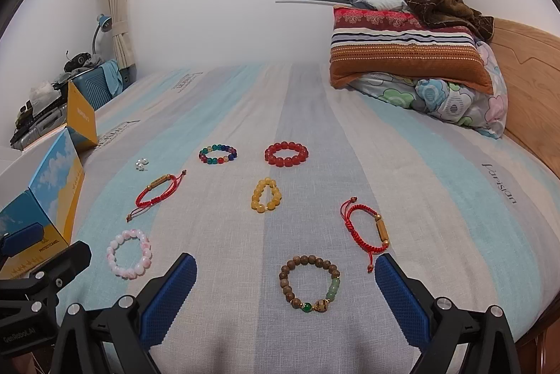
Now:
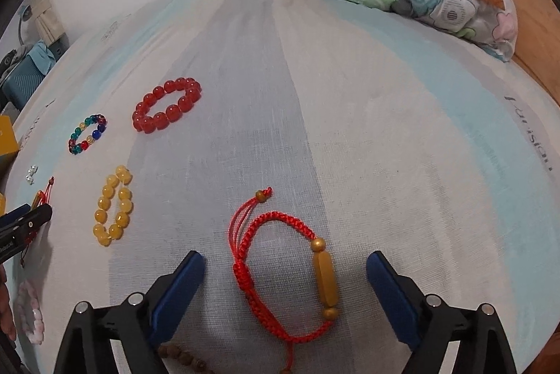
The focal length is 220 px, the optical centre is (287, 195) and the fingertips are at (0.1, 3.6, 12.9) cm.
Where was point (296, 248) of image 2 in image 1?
[369, 219]
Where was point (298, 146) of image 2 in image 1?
[364, 184]
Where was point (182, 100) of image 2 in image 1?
[299, 155]
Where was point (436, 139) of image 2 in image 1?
[428, 187]
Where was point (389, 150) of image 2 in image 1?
[405, 190]
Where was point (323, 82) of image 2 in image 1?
[372, 158]
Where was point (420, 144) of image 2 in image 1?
[420, 188]
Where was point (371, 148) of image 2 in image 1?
[396, 188]
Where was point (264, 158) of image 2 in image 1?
[350, 187]
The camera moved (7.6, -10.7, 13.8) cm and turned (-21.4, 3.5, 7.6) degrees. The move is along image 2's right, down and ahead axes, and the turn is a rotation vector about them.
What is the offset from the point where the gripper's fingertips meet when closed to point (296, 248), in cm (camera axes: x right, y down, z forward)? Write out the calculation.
In image 1: (369, 219)
Lens distortion: small
Without the rotation = (369, 219) rotated by (21.4, -3.5, -7.6) degrees = (354, 125)
Parallax in y = 125 - 248 = -123 px
Pixels from centre = 125 - 195 = -70 px
Depth = (focal length × move down - pixels from centre × move ahead) / parallax = (220 × (-10.7) - (-70) × 13.8) / (-123) = (-2354 - (-966)) / (-123) = -1388 / (-123) = 11.3 cm
Right of the camera = (x - centre x) × depth / focal length = (296 - 287) × 11.3 / 220 = 0.5 cm
Down from the camera = (y - centre y) × depth / focal length = (248 - 195) × 11.3 / 220 = 2.7 cm
Offset = (right, down, depth) - fingertips = (0.5, 2.7, 11.3) - (0.1, 3.6, 12.9) = (0.4, -0.9, -1.6) cm
Is that point where the fingertips would close? maybe
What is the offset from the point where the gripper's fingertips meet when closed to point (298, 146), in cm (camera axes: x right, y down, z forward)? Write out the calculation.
In image 1: (364, 184)
Lens distortion: small
Without the rotation = (364, 184) rotated by (21.4, -3.5, -7.6) degrees = (348, 87)
Parallax in y = 87 - 146 = -59 px
Pixels from centre = 87 - 195 = -108 px
Depth = (focal length × move down - pixels from centre × move ahead) / parallax = (220 × (-10.7) - (-108) × 13.8) / (-59) = (-2354 - (-1490.4)) / (-59) = -863.6 / (-59) = 14.6 cm
Right of the camera = (x - centre x) × depth / focal length = (298 - 287) × 14.6 / 220 = 0.7 cm
Down from the camera = (y - centre y) × depth / focal length = (146 - 195) × 14.6 / 220 = -3.3 cm
Offset = (right, down, depth) - fingertips = (0.7, -3.3, 14.6) - (0.1, 3.6, 12.9) = (0.6, -6.9, 1.7) cm
Is that point where the fingertips would close? no
